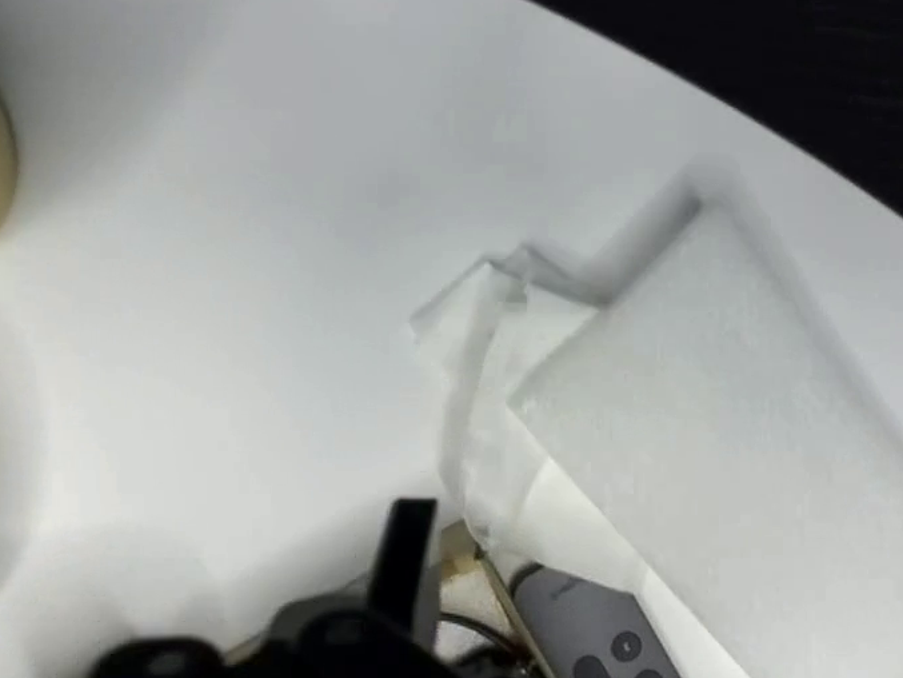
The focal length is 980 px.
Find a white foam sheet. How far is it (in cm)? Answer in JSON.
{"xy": [698, 410], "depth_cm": 39.7}
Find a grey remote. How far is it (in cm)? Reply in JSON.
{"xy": [586, 621], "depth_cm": 40.5}
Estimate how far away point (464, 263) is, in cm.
38.9
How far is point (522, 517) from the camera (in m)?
0.397
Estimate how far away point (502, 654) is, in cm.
40.1
